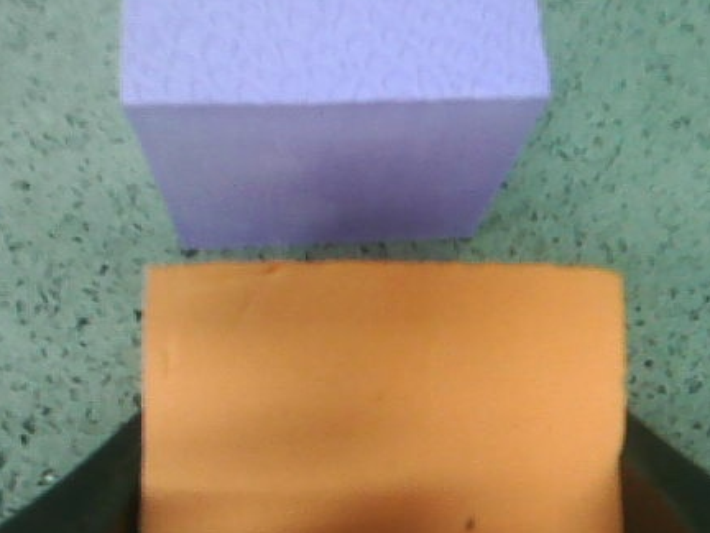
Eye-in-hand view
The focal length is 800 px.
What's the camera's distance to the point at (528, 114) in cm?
11.9 centimeters
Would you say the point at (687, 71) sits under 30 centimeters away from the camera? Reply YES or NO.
YES
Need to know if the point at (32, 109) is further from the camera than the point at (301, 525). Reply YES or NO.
YES
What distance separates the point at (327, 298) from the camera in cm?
9.5 centimeters
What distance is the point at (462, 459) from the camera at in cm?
9.3 centimeters
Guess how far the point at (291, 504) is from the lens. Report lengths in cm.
9.1 centimeters
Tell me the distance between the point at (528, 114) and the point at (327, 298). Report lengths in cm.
4.6 centimeters
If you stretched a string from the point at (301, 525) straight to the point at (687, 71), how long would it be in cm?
14.8 centimeters
